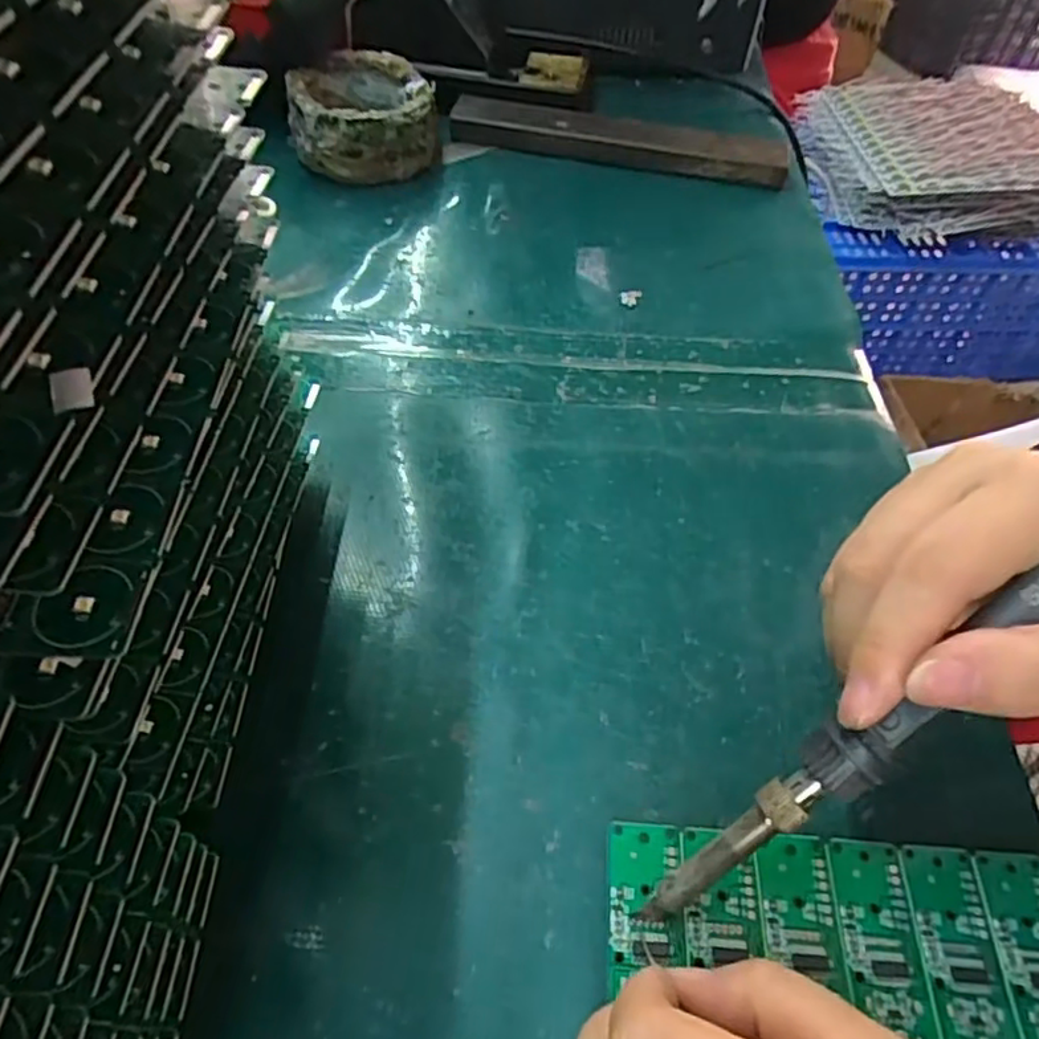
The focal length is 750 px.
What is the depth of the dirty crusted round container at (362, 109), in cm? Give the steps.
Opposite edges: (288, 117), (438, 117)
Physical size: about 9.0 cm
Size in the image = 438 - 288 = 150 px
Distance = focal length * physical size / size in the image = 750 * 9.0 / 150 = 45.0 cm
